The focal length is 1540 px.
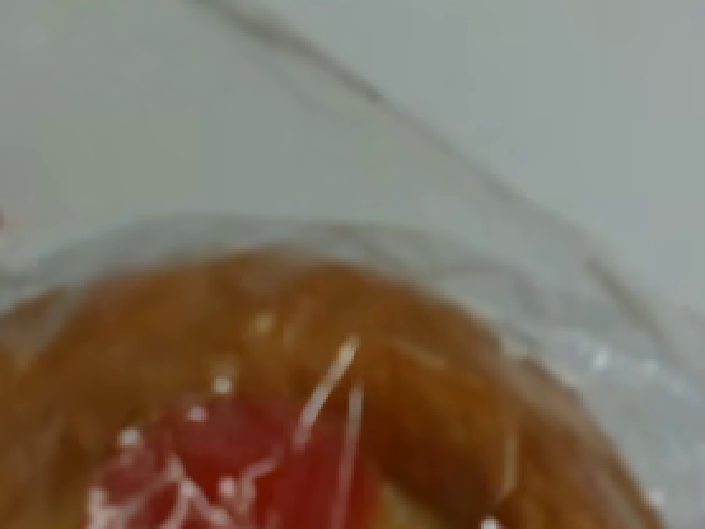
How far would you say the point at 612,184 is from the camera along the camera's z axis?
1.411 feet

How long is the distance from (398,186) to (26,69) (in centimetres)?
11.1

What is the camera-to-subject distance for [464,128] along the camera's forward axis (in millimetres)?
435

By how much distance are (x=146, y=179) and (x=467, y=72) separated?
0.095m

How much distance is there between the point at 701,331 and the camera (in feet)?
1.340

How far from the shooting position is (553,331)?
1.321 ft

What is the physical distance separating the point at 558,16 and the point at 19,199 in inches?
6.33

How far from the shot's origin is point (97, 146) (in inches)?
16.88

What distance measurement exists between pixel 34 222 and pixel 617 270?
15.5 centimetres

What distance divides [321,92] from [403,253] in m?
0.057

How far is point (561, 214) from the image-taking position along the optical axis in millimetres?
424

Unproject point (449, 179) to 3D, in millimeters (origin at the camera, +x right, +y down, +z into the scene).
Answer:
(26, -23, 428)

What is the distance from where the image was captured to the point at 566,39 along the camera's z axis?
1.480 feet

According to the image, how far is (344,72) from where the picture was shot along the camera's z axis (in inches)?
17.39

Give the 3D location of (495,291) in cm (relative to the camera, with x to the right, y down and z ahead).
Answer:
(3.7, 0.7, 40.8)

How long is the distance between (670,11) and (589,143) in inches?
1.99

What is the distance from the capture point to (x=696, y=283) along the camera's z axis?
41.8 centimetres

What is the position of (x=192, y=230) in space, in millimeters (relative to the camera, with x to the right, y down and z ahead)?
(-43, -9, 415)
